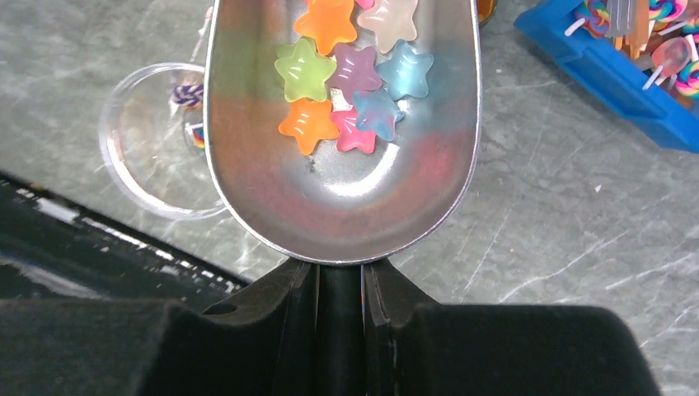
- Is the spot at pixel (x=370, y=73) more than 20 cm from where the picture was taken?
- No.
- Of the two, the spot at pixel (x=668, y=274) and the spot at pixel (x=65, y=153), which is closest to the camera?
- The spot at pixel (x=65, y=153).
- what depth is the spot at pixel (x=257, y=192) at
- Roughly 12 cm.
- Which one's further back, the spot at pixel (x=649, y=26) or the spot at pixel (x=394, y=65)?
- The spot at pixel (x=649, y=26).
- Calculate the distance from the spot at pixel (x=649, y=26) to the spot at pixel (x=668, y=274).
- Roughly 23 cm.
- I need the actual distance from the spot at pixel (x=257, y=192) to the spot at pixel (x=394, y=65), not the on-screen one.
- Roughly 7 cm.
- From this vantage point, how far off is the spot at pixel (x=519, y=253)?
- Roughly 32 cm.
